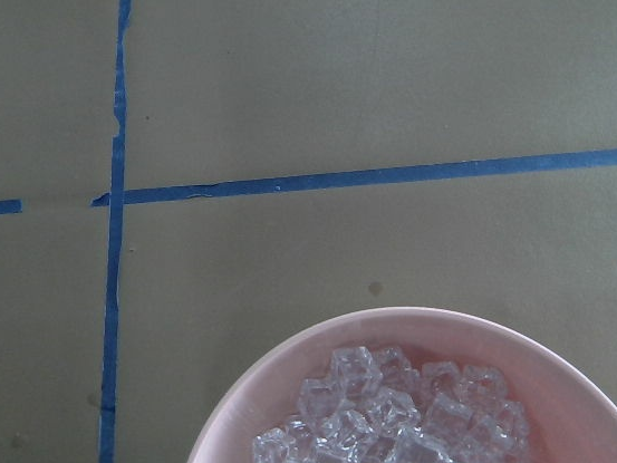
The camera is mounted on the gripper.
i need the depth for pixel x=76, y=311
(A) 34.4 centimetres
(B) 119.4 centimetres
(C) 64.1 centimetres
A
i need the depth for pixel x=333, y=122
(A) 52.2 centimetres
(B) 35.0 centimetres
(C) 15.8 centimetres
(D) 23.5 centimetres
B
i need the depth for pixel x=392, y=453
(A) 14.7 centimetres
(B) 8.2 centimetres
(C) 46.6 centimetres
(D) 26.1 centimetres
D
i need the depth for pixel x=213, y=8
(A) 37.8 centimetres
(B) 82.1 centimetres
A
i need the depth for pixel x=579, y=190
(A) 110.0 centimetres
(B) 17.6 centimetres
(C) 59.8 centimetres
(D) 32.4 centimetres
D
i need the depth for pixel x=424, y=116
(A) 99.7 centimetres
(B) 34.4 centimetres
(C) 58.6 centimetres
B
